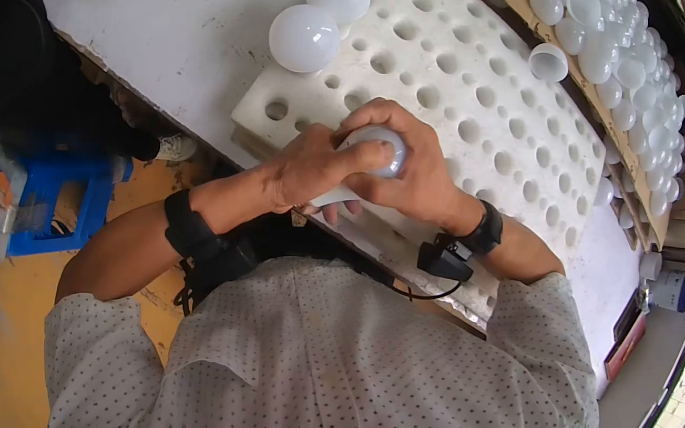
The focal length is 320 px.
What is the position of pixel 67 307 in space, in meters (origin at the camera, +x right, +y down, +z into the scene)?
(-0.218, 0.084, 0.183)

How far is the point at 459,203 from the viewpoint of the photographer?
0.28m

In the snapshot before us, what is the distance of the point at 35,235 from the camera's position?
534 mm

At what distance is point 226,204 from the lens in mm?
249

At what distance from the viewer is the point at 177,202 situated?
247 millimetres

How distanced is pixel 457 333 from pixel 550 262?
14.6 centimetres

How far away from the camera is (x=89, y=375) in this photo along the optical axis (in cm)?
15.1

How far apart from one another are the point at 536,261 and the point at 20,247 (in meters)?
1.00

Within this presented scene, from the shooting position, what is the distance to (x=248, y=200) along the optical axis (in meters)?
0.25

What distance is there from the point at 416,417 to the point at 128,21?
1.861ft

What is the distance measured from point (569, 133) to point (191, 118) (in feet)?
1.93

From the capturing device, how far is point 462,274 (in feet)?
1.12

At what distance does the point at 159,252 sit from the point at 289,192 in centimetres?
12.1

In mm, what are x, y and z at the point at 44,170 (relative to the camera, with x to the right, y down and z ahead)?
(-722, -86, 531)

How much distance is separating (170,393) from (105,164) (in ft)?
2.88

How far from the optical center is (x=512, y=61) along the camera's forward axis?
0.40 meters

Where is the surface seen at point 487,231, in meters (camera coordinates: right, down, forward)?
(0.142, 0.019, 0.295)

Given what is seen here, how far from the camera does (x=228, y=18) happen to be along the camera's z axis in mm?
369
